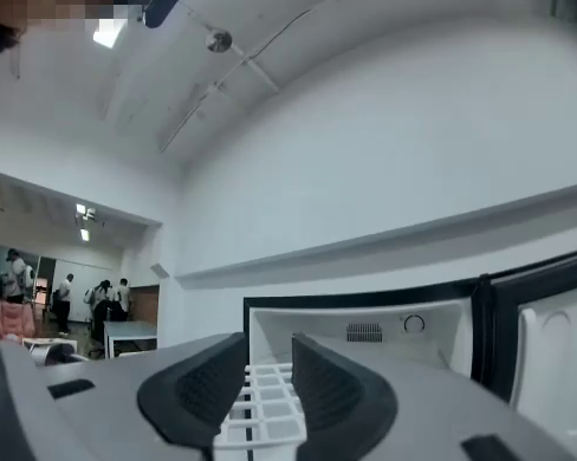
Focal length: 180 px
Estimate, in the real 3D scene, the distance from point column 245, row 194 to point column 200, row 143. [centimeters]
approx 141.7 cm
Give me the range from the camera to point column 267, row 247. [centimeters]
I'd estimate 109.4 cm.
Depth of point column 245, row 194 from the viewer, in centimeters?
It's 137.6 cm away.
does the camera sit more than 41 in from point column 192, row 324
yes
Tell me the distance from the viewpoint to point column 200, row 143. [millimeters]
2125 mm, roughly.
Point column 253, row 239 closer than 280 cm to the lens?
yes
